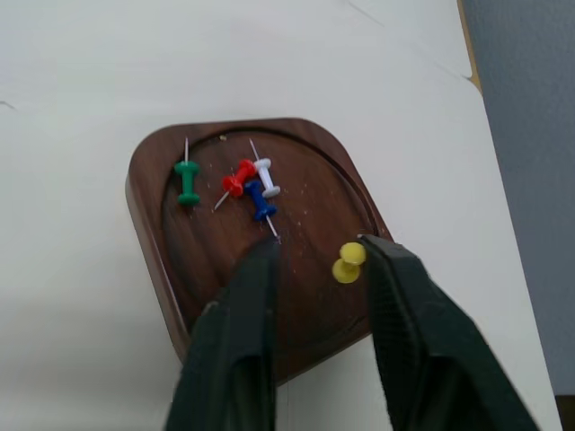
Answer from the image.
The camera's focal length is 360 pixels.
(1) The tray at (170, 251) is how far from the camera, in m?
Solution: Maybe 0.111 metres.
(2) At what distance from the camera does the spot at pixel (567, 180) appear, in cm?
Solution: The camera is 40.9 centimetres from the spot at pixel (567, 180).
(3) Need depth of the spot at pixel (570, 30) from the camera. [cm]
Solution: About 39.6 centimetres from the camera.
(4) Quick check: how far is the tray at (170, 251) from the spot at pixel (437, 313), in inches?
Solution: 3.1 inches or so.
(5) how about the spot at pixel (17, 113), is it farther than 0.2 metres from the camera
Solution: no
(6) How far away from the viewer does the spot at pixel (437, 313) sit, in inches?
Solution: It's about 2.5 inches away.
